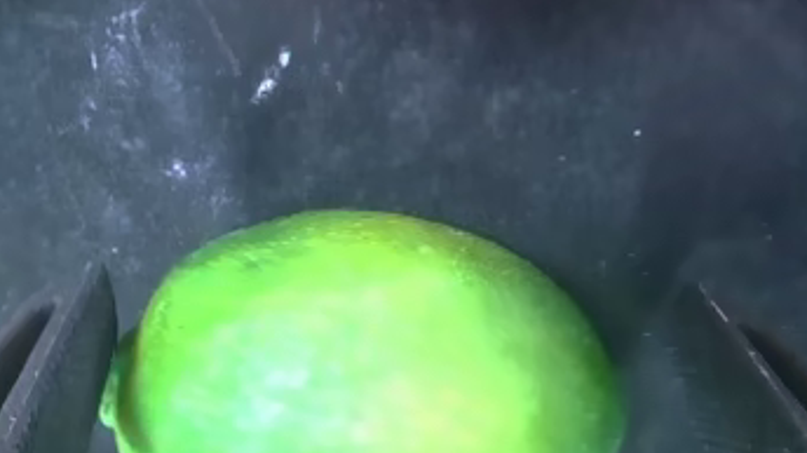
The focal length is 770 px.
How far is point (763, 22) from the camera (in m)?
0.120
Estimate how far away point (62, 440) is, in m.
0.109
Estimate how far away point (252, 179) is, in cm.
14.1
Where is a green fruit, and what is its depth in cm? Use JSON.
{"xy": [364, 404], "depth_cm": 10.6}
